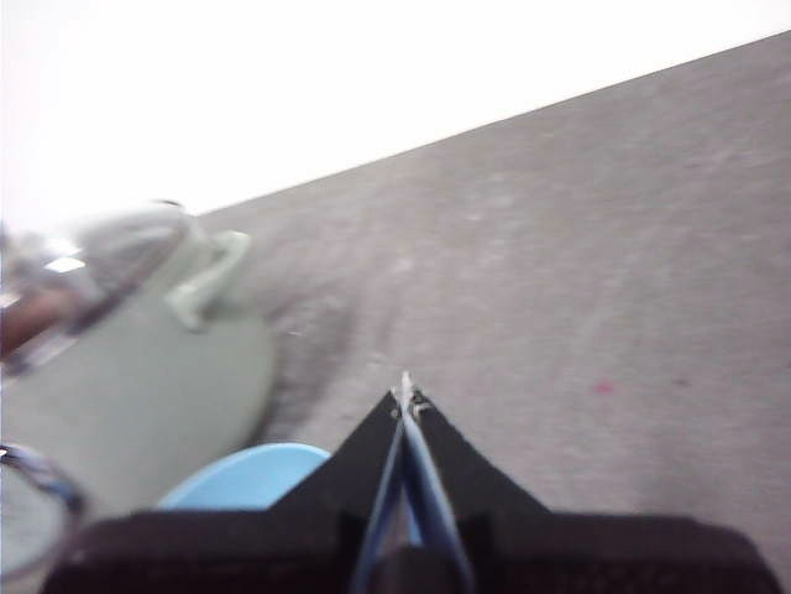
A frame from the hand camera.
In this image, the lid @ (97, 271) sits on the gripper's left.
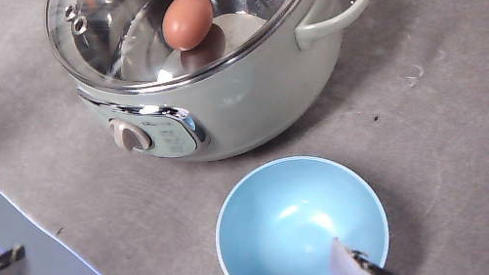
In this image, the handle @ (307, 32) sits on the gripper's right.
